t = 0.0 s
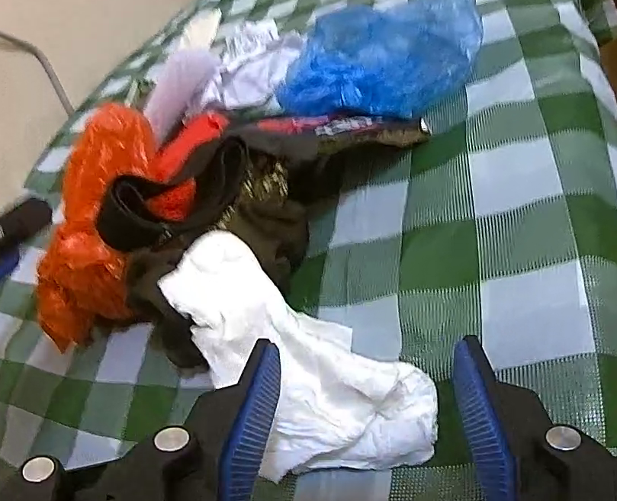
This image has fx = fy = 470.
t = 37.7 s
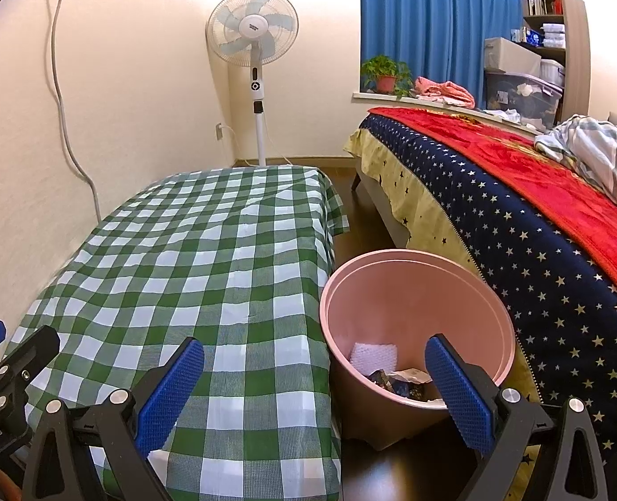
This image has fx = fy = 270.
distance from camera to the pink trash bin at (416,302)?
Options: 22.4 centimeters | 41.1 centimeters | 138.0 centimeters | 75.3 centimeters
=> 41.1 centimeters
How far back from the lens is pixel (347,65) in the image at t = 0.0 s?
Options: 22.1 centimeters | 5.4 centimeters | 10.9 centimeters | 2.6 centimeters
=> 22.1 centimeters
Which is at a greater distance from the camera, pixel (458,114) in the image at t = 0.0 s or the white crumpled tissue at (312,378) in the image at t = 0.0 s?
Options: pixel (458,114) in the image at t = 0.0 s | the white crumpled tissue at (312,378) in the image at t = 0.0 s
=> pixel (458,114) in the image at t = 0.0 s
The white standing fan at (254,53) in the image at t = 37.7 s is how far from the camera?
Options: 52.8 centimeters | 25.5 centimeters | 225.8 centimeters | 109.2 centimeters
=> 109.2 centimeters
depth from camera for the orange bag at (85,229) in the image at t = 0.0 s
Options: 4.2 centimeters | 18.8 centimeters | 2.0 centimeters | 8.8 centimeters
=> 18.8 centimeters
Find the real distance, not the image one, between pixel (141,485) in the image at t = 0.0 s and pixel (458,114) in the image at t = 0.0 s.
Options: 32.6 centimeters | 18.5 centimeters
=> 18.5 centimeters
